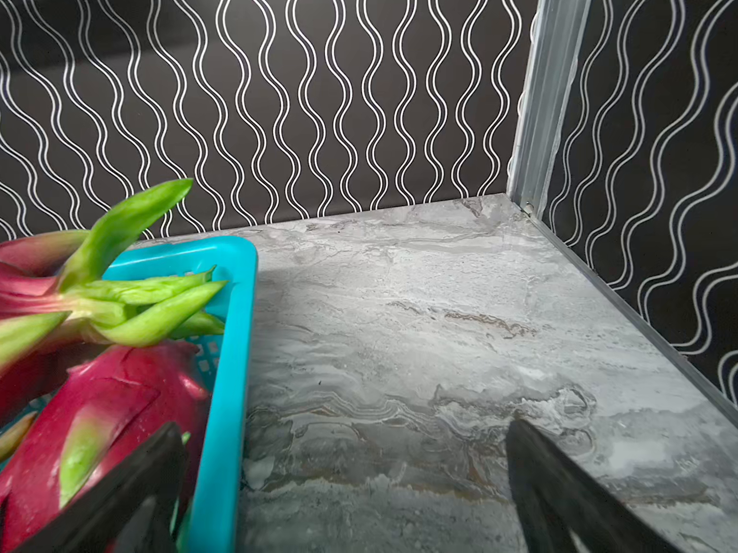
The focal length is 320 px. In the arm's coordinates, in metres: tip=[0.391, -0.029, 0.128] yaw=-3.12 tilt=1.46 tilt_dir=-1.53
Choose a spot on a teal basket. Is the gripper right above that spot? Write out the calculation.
Teal basket: at (231, 252)
Going straight down, the gripper lands: below the picture
Gap right in the picture ≈ -0.087 m
Gap up in the picture ≈ 0.140 m
Picture right, in the arm's axes = (cos(yaw), sin(yaw)) = (cos(-3.12), sin(-3.12)) = (-1.000, -0.022)
Picture up, in the arm's axes = (-sin(yaw), cos(yaw)) = (0.022, -1.000)
Move = gap right * picture right + gap up * picture up = -0.087 * (-1.000, -0.022) + 0.140 * (0.022, -1.000) = (0.090, -0.138) m
New position = tip + move = (0.391, -0.029) + (0.090, -0.138) = (0.481, -0.167) m
Length of the move = sqrt(0.090^2 + (-0.138)^2) = 0.165 m
Lined up (within 0.02 m)? 0.165 >= 0.02, so no
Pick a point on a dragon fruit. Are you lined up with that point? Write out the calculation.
Dragon fruit: at (134, 390)
Going straight down, the gripper lands: below the picture
Gap right in the picture ≈ -0.117 m
Gap up in the picture ≈ 0.052 m
Picture right, in the arm's axes = (cos(yaw), sin(yaw)) = (cos(-3.12), sin(-3.12)) = (-1.000, -0.022)
Picture up, in the arm's axes = (-sin(yaw), cos(yaw)) = (0.022, -1.000)
Move = gap right * picture right + gap up * picture up = -0.117 * (-1.000, -0.022) + 0.052 * (0.022, -1.000) = (0.118, -0.049) m
New position = tip + move = (0.391, -0.029) + (0.118, -0.049) = (0.509, -0.078) m
Length of the move = sqrt(0.118^2 + (-0.049)^2) = 0.128 m
Lined up (within 0.02 m)? 0.128 >= 0.02, so no
